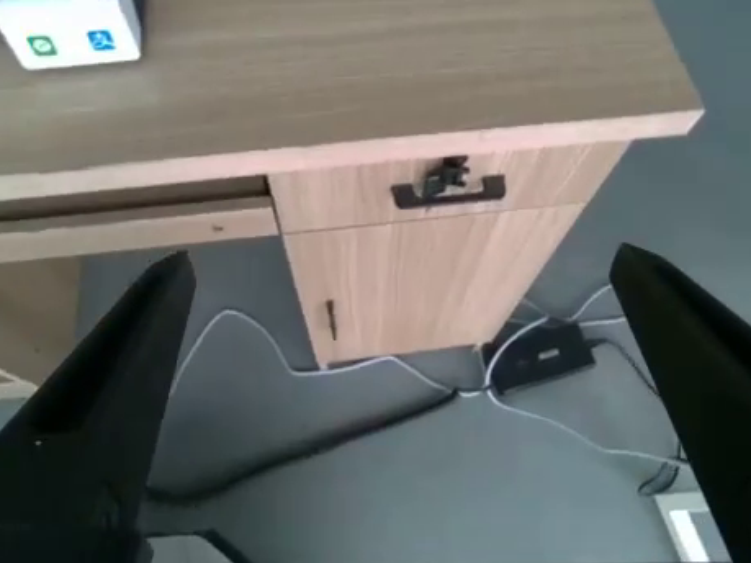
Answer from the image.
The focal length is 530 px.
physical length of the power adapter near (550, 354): 20 cm
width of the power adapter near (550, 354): 11 cm
